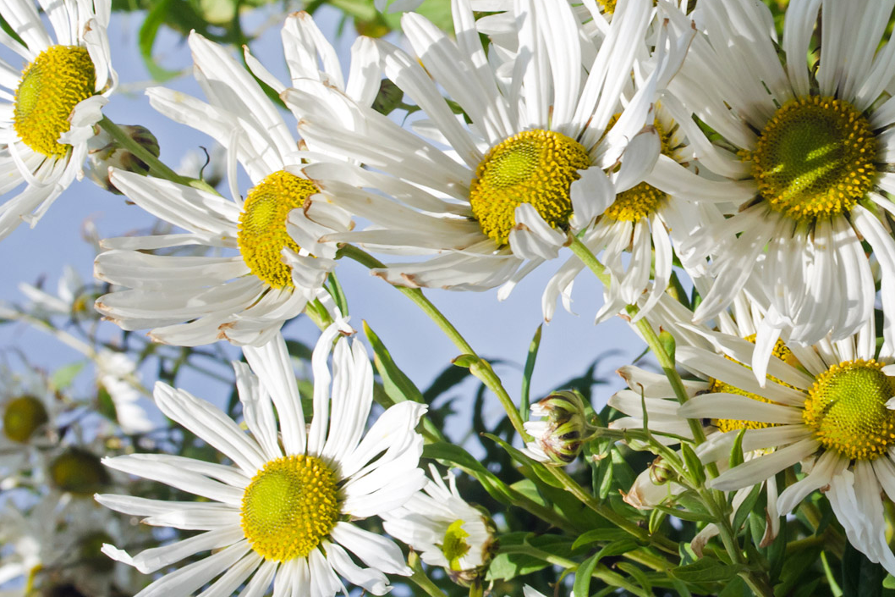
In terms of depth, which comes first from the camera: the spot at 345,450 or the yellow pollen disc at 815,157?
It's the yellow pollen disc at 815,157.

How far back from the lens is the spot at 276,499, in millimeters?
Somewhere near 253 mm.

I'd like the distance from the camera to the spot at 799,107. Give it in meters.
About 0.217 m from the camera.

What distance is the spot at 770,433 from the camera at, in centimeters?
It's 23.8 cm away.

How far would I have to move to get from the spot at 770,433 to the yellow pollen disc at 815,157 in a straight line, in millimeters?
52 mm or so.

